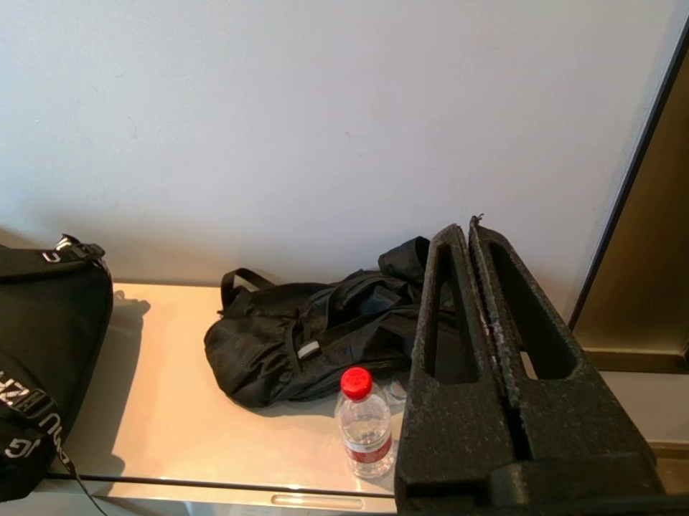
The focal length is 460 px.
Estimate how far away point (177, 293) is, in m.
0.829
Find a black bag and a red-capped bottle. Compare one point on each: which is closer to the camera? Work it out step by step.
Black bag: pixel (308, 337), depth ≈ 66.9 cm
Red-capped bottle: pixel (365, 423), depth ≈ 50.3 cm
Comparison: 50.3 < 66.9
Closer: red-capped bottle
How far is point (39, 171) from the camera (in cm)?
68.3
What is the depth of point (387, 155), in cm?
62.4
